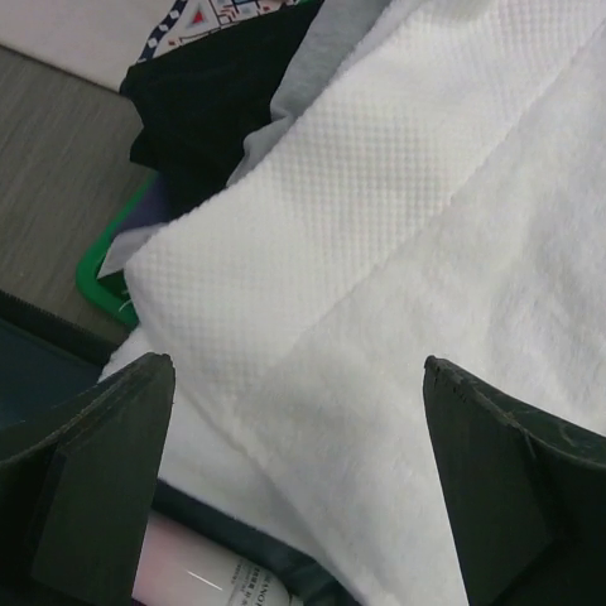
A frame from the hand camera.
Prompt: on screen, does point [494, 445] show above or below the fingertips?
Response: below

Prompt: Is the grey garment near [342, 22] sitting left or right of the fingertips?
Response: right

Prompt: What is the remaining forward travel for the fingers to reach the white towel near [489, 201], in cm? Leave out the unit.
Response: 9.3

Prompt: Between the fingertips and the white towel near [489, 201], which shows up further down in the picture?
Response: the fingertips

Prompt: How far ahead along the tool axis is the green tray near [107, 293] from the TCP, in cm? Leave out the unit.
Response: 10.5

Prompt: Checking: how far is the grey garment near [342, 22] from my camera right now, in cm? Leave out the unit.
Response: 26.5

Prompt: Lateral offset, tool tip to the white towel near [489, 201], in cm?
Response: right 8.4

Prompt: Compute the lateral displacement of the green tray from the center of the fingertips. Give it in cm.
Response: left 11.1

